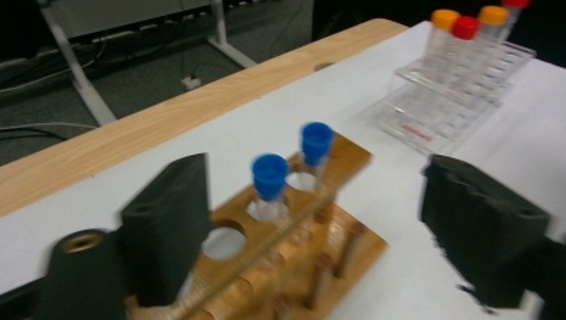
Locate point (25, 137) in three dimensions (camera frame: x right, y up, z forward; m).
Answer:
(-1.042, 0.093, 1.267)

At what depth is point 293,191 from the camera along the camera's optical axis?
0.570ft

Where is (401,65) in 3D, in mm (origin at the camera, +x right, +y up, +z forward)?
(175, 140, 459)

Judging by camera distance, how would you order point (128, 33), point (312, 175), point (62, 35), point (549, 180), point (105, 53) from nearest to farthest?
point (312, 175)
point (549, 180)
point (62, 35)
point (105, 53)
point (128, 33)

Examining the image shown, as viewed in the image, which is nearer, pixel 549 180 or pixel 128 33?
pixel 549 180

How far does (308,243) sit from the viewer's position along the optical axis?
0.230 m

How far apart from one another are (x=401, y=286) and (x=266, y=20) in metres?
2.166

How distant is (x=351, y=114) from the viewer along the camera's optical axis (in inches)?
14.60

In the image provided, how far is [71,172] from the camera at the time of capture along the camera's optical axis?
32.2 cm

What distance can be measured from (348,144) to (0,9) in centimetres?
204.0

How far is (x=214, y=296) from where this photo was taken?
13.9 centimetres

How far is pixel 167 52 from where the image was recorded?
1771 millimetres

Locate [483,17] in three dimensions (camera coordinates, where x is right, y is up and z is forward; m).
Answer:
(0.191, 0.136, 0.294)

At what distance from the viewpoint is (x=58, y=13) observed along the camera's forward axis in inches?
50.87

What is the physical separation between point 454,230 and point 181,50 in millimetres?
1933

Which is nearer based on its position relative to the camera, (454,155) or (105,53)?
(454,155)

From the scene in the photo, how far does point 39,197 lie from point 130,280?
30.4 centimetres

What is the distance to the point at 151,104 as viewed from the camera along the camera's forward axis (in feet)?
4.666

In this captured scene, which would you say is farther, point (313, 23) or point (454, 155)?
point (313, 23)

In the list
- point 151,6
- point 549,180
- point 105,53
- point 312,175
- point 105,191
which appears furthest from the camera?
point 105,53

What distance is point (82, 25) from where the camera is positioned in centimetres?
137.5

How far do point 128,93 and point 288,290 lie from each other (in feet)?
4.976

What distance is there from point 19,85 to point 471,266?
197.9 centimetres
